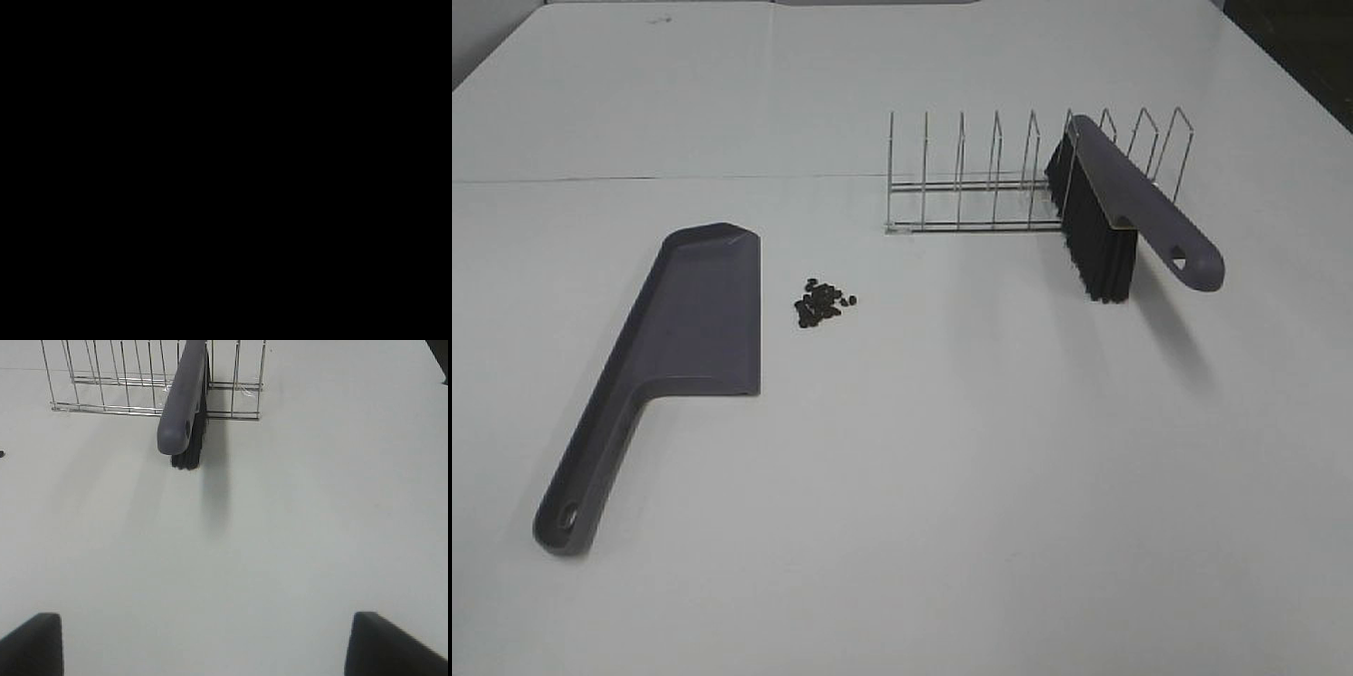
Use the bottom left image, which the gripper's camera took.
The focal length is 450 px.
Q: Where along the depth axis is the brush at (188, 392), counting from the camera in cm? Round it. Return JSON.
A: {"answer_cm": 45}
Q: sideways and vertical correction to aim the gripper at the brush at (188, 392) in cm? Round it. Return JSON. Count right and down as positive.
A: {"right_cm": -1, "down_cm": -4}
